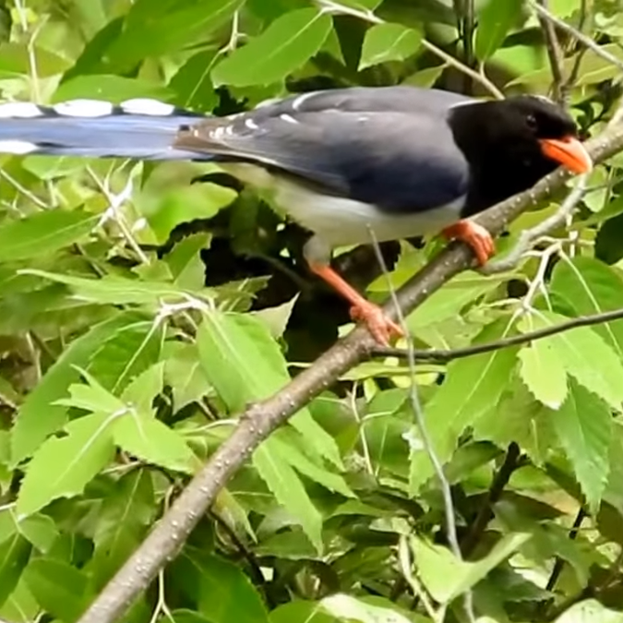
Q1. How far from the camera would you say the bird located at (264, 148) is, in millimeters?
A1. 1575 millimeters.

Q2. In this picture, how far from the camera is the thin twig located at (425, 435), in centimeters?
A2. 124.1 centimeters.

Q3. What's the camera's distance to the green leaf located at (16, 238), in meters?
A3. 1.370 meters.

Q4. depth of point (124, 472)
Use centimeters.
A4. 135.6 centimeters.

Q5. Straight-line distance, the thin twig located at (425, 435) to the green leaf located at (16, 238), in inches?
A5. 11.5 inches.

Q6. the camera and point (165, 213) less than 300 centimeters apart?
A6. Yes.

